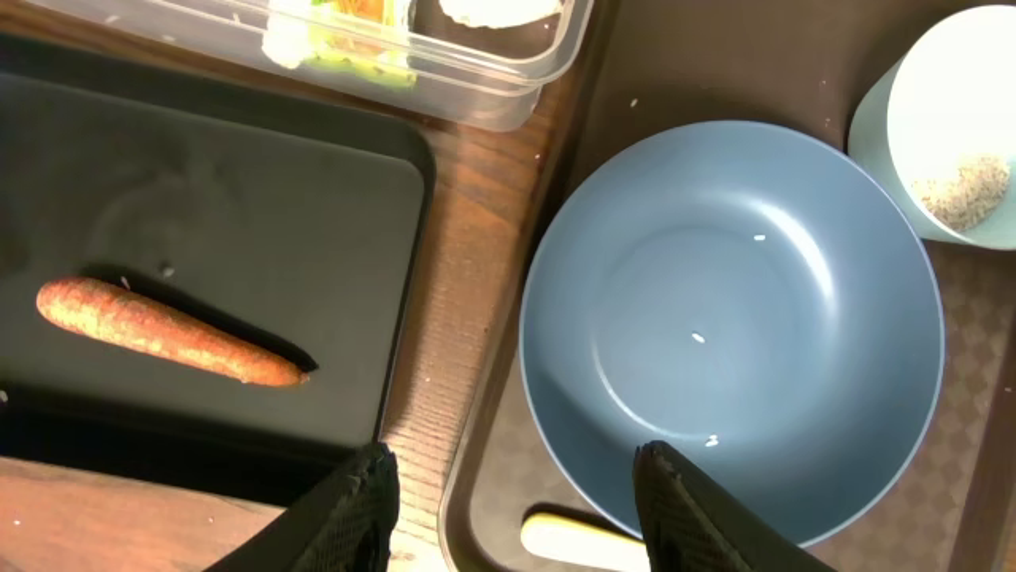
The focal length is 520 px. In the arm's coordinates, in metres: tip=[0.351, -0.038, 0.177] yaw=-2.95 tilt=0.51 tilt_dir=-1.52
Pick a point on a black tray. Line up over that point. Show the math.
Black tray: pixel (227, 183)
Going straight down, the gripper lands at: (482, 366)
Gap right in the picture: about -0.137 m
Gap up in the picture: about 0.097 m
Picture right, in the arm's axes = (cos(yaw), sin(yaw)) = (cos(-2.95), sin(-2.95)) = (-0.982, -0.190)
Picture up, in the arm's axes = (-sin(yaw), cos(yaw)) = (0.190, -0.982)
Move = gap right * picture right + gap up * picture up = -0.137 * (-0.982, -0.190) + 0.097 * (0.190, -0.982) = (0.153, -0.069) m
Target = tip + move = (0.351, -0.038) + (0.153, -0.069) = (0.504, -0.107) m
Length of the move = sqrt(0.153^2 + (-0.069)^2) = 0.168 m
Lined up already (within 0.02 m)? 0.168 >= 0.02, so no
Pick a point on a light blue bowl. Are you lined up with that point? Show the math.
Light blue bowl: pixel (735, 332)
Going straight down, the gripper lands at: (482, 366)
Gap right in the picture: about 0.139 m
Gap up in the picture: about 0.019 m
Picture right, in the arm's axes = (cos(yaw), sin(yaw)) = (cos(-2.95), sin(-2.95)) = (-0.982, -0.190)
Picture up, in the arm's axes = (-sin(yaw), cos(yaw)) = (0.190, -0.982)
Move = gap right * picture right + gap up * picture up = 0.139 * (-0.982, -0.190) + 0.019 * (0.190, -0.982) = (-0.133, -0.045) m
Target = tip + move = (0.351, -0.038) + (-0.133, -0.045) = (0.218, -0.083) m
Length of the move = sqrt((-0.133)^2 + (-0.045)^2) = 0.140 m
Lined up (within 0.02 m)? 0.140 >= 0.02, so no
